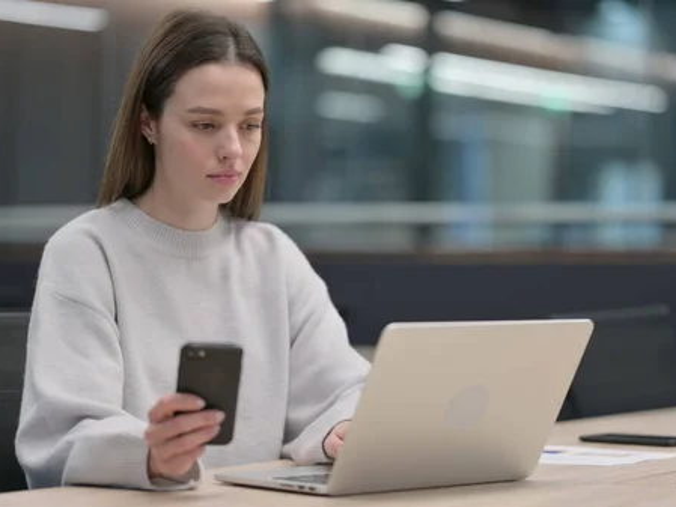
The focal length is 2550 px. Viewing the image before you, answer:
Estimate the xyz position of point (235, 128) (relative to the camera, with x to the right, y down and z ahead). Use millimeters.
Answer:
(-151, -185, 3774)

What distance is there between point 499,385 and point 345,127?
7360 mm

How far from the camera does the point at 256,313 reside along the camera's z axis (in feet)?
13.6

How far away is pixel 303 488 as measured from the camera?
10.6ft

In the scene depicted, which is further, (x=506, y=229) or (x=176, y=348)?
(x=506, y=229)

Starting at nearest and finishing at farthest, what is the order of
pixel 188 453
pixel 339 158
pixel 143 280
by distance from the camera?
pixel 188 453 → pixel 143 280 → pixel 339 158

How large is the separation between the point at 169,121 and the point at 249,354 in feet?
1.46

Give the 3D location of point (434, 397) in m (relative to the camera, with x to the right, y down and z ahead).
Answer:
(0.12, 0.18, 3.17)

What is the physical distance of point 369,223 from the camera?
1060 centimetres

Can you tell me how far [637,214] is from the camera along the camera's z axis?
11.4m

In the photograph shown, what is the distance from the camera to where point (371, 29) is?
10.6 meters

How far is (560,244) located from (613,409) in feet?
17.1

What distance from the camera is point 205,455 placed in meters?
3.96

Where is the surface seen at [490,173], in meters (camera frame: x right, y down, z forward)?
(0.68, -0.35, 11.31)

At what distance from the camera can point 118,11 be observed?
8195mm

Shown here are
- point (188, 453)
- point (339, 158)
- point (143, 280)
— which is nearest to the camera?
point (188, 453)

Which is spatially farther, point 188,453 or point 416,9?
point 416,9

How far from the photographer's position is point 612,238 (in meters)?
11.1

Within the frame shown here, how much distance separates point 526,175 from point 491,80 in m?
0.47

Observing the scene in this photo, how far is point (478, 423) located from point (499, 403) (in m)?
0.04

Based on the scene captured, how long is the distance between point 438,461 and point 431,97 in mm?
7637

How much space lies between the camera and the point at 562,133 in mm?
11566

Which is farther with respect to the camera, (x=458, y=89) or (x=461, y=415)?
(x=458, y=89)
